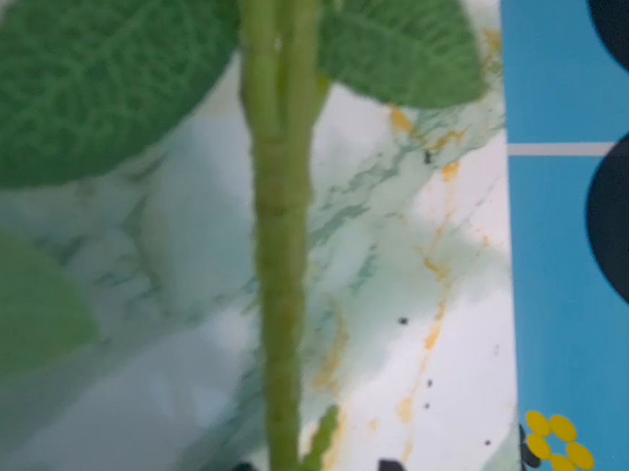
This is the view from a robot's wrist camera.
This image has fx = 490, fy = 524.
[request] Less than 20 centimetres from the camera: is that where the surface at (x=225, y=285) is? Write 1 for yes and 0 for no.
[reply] 1
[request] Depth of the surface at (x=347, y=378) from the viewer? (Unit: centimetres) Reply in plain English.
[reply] The depth of the surface at (x=347, y=378) is 11.6 centimetres.
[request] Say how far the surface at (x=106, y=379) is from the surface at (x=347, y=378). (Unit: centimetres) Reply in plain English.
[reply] The actual distance between the surface at (x=106, y=379) and the surface at (x=347, y=378) is close to 5.6 centimetres.
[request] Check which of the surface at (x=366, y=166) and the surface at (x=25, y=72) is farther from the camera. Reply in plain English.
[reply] Of the surface at (x=366, y=166) and the surface at (x=25, y=72), the one sitting further away is the surface at (x=366, y=166).
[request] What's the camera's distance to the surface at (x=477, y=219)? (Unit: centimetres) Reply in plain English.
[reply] The camera sees the surface at (x=477, y=219) at a depth of 13.7 centimetres.
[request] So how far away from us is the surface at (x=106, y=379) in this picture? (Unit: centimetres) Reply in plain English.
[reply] The estimated depth of the surface at (x=106, y=379) from the camera is 8.1 centimetres.
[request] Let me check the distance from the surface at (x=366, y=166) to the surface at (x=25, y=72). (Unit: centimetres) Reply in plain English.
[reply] distance from the surface at (x=366, y=166) to the surface at (x=25, y=72) is roughly 6.8 centimetres
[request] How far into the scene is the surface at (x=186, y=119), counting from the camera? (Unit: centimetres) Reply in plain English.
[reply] The surface at (x=186, y=119) appears at a camera distance of 7.7 centimetres.
